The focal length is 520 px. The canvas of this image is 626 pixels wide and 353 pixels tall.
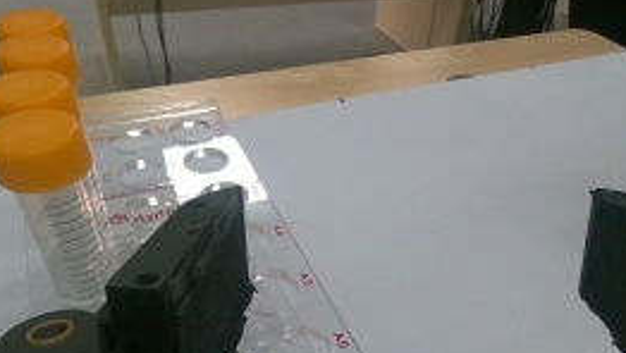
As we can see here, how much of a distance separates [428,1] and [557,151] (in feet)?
5.340

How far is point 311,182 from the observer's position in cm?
31.6

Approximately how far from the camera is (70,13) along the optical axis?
2341 millimetres

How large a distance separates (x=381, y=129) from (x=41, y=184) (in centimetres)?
26.9

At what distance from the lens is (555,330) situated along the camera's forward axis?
0.763 ft

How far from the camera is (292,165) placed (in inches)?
12.95

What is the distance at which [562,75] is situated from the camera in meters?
0.466

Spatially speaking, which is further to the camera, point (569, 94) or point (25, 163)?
point (569, 94)

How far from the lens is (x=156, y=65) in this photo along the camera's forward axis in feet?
5.391

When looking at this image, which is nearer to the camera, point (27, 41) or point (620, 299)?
point (620, 299)

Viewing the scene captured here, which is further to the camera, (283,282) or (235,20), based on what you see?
(235,20)

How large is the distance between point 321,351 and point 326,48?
2.107 m

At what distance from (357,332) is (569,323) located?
105 mm

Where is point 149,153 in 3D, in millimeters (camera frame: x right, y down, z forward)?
(-64, -9, 212)

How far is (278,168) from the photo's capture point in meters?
0.326

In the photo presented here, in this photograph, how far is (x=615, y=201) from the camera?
0.285ft

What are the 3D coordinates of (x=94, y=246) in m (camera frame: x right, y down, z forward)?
(-0.065, 0.022, 0.162)
